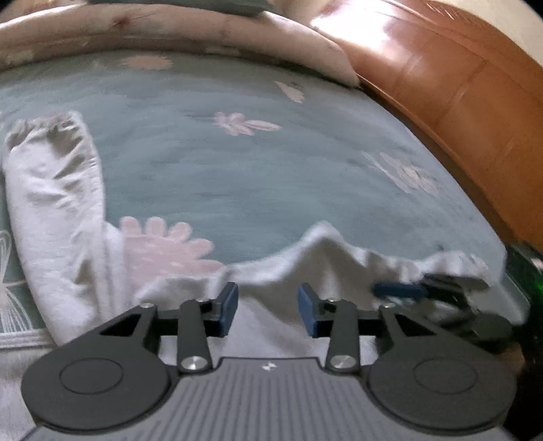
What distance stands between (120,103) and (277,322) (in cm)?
40.4

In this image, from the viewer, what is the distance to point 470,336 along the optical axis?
13.6cm

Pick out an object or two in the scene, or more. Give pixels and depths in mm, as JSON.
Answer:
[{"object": "peak", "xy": [325, 244], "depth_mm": 250}, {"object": "orange wooden board", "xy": [458, 88], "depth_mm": 582}]

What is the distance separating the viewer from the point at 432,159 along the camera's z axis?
0.625 m

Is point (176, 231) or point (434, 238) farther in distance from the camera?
point (434, 238)

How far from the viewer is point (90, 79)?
0.363 meters

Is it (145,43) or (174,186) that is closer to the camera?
(174,186)

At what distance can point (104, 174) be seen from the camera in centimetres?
23.6

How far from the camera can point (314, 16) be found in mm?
1153

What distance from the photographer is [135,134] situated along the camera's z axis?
295 mm

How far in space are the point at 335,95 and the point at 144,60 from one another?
560 millimetres

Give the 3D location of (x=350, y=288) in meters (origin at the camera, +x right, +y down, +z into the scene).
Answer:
(0.080, 0.058, 0.232)

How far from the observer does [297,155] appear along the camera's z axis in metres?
0.370

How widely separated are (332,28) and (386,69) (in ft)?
1.680

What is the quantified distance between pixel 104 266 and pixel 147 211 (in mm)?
73

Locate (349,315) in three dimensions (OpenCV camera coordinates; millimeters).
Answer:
(31, 33, 88)

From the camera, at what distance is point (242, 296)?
195mm

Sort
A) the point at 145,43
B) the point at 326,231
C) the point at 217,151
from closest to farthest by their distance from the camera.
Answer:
the point at 326,231
the point at 217,151
the point at 145,43
